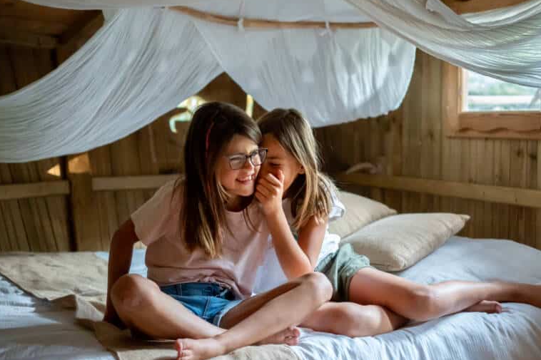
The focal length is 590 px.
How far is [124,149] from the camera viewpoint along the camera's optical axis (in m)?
3.74

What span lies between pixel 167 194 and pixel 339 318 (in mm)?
613

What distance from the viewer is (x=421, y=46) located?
1.87m

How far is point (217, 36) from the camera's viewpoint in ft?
8.12

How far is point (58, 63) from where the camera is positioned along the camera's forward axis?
137 inches

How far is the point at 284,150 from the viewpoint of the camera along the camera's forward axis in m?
1.83

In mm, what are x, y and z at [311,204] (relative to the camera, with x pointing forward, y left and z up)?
(1880, -131, -79)

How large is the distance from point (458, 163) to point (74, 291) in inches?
76.5

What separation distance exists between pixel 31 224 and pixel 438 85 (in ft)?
7.96

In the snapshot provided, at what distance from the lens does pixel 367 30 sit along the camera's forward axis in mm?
2712

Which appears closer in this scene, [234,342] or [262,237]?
[234,342]

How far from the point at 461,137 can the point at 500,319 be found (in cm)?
133

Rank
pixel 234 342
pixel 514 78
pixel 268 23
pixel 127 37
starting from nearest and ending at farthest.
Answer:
pixel 234 342 < pixel 514 78 < pixel 127 37 < pixel 268 23

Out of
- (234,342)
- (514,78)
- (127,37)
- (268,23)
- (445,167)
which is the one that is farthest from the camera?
(445,167)

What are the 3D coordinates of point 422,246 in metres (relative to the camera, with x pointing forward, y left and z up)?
(2.38, -0.61, -0.27)

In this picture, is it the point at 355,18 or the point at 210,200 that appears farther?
the point at 355,18

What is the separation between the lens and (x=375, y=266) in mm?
2372

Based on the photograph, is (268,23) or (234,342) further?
(268,23)

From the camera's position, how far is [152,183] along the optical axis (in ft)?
12.4

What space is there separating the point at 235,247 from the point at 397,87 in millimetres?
1492

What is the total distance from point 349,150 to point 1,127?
2.10 m

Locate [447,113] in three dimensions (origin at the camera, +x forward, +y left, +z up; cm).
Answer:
(305, -92, 34)

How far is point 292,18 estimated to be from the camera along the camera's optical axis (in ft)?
8.66
